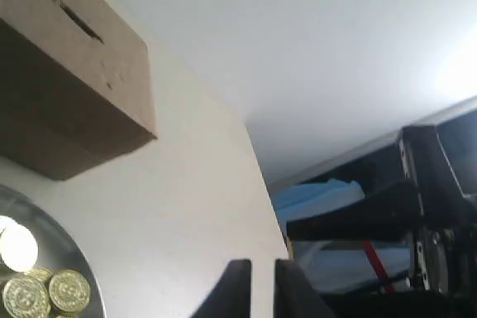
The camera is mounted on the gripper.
The span of the gold coin near (69, 286) from edge to edge is 33 mm.
A string stretched from the gold coin near (69, 286) to the stray coin near (26, 301) would measure 37 mm.
The z-distance from the camera to the gold coin near (69, 286) is 331 mm.
The camera sees the brown cardboard box at a depth of 299 mm.
